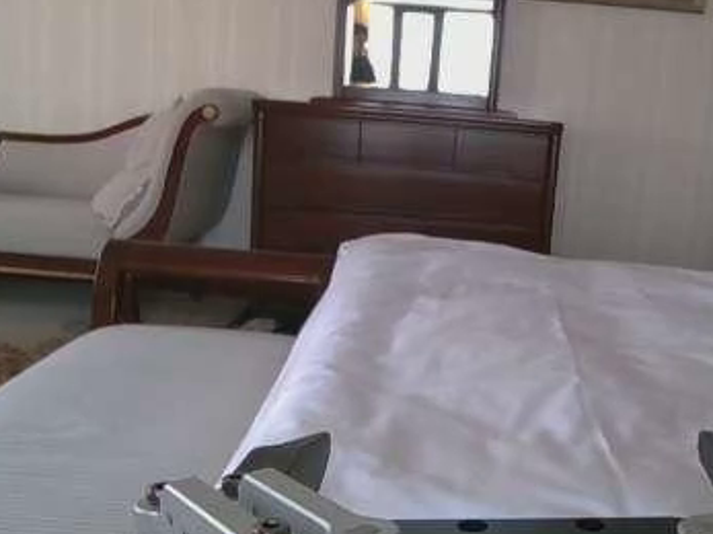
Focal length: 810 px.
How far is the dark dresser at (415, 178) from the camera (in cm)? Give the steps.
True span ≈ 112.0 cm
Edges: (255, 173), (555, 184)
Apparent span = √((555 − 255)² + (184 − 173)²) = 300 px
Distance from the camera = focal length × true span ÷ apparent span = 810 × 112.0 ÷ 300 = 302.4 cm
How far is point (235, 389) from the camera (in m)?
1.233
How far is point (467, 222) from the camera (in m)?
3.069
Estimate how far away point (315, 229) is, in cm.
304.7
